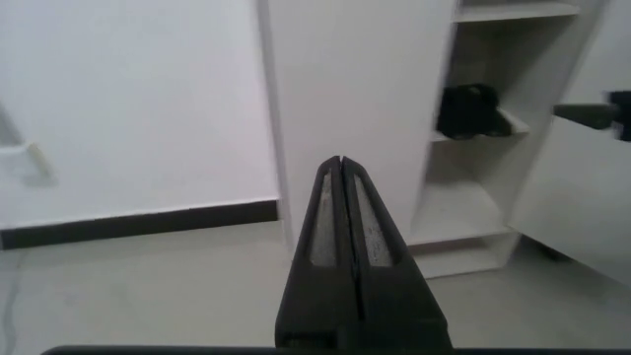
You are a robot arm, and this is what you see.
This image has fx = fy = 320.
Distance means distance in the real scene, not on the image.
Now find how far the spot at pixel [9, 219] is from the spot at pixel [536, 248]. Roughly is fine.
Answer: around 1.40m
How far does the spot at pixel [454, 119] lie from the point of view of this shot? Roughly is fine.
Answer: around 0.66m
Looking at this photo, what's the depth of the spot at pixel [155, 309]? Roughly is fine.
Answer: around 0.74m
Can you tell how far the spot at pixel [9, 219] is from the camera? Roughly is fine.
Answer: around 0.82m
